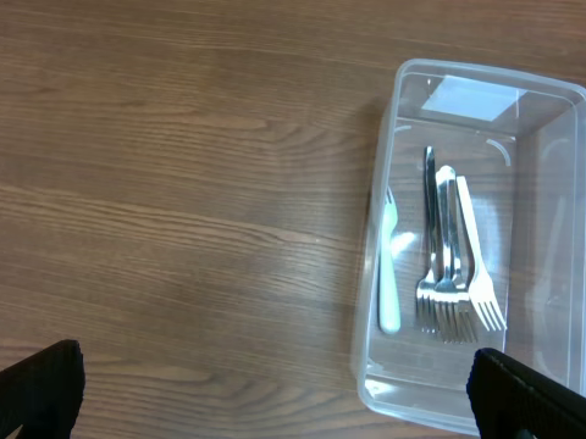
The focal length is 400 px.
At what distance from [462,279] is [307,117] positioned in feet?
0.816

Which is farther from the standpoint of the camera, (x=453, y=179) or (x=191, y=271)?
(x=453, y=179)

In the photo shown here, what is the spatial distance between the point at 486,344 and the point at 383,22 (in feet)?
1.289

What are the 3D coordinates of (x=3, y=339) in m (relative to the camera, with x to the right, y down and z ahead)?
(-0.303, 0.126, 0.400)

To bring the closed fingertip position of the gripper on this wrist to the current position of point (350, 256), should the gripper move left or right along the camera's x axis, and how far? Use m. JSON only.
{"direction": "right", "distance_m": 0.067}

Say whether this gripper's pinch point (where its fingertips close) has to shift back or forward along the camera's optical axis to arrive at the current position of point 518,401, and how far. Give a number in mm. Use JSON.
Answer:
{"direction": "back", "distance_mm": 17}

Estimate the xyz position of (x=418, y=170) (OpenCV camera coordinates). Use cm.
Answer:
(14.2, -5.6, 45.6)

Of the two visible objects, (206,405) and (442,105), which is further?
(442,105)

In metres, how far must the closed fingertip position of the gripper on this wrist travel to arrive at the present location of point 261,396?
0.343

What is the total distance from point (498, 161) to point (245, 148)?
29.1 centimetres

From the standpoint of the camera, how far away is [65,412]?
0.086 m

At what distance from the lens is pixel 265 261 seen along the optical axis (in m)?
0.430

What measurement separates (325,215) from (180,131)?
0.631ft

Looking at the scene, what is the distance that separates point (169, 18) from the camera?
0.479 meters

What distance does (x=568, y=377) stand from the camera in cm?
34.6

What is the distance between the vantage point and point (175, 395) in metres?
0.399

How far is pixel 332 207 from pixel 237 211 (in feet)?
0.347

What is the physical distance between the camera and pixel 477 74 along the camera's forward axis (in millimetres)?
377

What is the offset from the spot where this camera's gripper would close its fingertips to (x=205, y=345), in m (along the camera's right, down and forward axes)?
(-0.087, 0.098, 0.315)

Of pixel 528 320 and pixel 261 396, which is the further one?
pixel 528 320

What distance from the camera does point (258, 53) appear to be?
0.476 meters

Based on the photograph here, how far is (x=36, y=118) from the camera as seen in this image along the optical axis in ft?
1.466

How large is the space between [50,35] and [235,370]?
450 mm

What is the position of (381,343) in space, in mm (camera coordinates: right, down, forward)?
(93, 130, 419)

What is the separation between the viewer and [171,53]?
1.545ft
